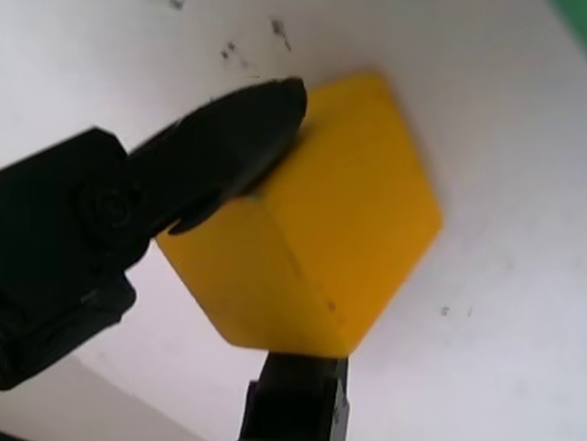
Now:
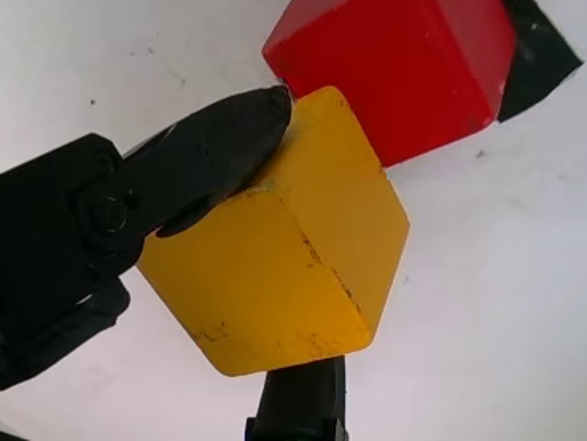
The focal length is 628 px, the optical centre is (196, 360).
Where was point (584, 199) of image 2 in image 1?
out of view
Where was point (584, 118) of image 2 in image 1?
out of view
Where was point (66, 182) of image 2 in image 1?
on the gripper
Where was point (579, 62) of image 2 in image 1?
out of view
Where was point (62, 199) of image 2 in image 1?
on the gripper
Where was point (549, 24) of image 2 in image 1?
out of view
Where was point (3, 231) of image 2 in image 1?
on the gripper
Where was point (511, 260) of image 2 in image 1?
out of view
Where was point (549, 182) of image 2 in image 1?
out of view
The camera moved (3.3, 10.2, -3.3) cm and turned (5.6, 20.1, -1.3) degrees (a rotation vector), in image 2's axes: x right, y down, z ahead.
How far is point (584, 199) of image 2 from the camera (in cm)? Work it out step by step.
In image 1: out of view, so can't triangulate
Depth by eye ~ 21.9 cm
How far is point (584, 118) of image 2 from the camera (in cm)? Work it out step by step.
In image 1: out of view, so can't triangulate
Depth by eye ~ 19.8 cm
